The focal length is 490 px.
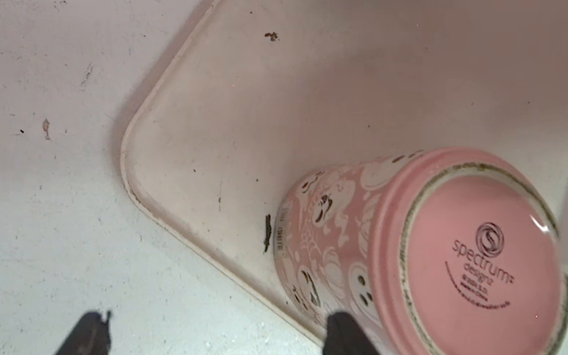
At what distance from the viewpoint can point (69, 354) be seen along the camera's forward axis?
0.085 m

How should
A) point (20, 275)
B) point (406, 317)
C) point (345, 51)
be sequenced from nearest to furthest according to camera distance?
1. point (406, 317)
2. point (20, 275)
3. point (345, 51)

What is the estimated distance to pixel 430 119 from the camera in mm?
341

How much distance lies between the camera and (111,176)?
0.272m

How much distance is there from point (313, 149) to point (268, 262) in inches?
2.67

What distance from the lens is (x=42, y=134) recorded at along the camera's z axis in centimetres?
26.1

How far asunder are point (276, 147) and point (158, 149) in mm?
71

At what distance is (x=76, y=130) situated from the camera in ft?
0.874

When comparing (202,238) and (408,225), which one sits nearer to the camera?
(408,225)

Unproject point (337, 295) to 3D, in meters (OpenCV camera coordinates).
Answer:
(0.021, 0.045, 0.233)

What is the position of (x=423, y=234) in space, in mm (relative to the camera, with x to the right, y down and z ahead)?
(50, 17, 201)

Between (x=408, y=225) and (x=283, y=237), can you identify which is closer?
(x=408, y=225)

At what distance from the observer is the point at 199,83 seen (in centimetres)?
28.9

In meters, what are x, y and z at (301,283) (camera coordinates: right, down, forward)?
(0.007, 0.047, 0.268)

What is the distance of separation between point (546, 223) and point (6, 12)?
0.928 ft

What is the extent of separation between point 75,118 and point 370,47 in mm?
194

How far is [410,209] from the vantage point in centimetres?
19.9

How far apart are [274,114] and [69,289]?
14.6cm

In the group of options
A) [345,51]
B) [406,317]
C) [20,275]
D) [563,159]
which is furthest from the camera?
[563,159]

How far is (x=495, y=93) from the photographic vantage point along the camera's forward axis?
0.360m

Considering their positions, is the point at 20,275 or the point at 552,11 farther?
the point at 552,11

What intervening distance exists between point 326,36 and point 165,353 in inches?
7.86

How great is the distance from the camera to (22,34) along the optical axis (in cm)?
25.7
